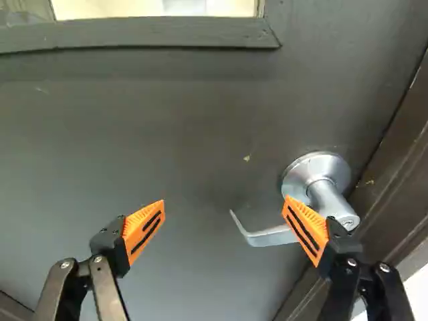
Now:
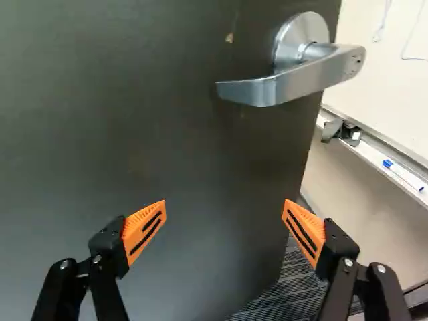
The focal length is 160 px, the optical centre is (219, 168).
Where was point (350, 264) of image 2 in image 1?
on the gripper
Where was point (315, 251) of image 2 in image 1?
on the gripper
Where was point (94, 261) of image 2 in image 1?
on the gripper
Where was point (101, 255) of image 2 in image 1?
on the gripper
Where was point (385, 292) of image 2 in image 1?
on the gripper
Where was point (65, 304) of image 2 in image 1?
on the gripper
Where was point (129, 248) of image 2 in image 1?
on the gripper
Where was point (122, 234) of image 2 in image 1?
on the gripper
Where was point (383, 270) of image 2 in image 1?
on the gripper
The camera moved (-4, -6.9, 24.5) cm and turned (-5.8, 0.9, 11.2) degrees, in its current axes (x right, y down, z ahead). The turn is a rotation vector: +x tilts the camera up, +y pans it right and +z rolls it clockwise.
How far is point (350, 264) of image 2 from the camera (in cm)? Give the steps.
Same point in image 1: it moves with the camera, so can't triangulate
Depth by eye ≈ 10.1 cm
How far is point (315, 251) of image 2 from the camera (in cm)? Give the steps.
Same point in image 1: it moves with the camera, so can't triangulate
Depth by eye ≈ 12.1 cm
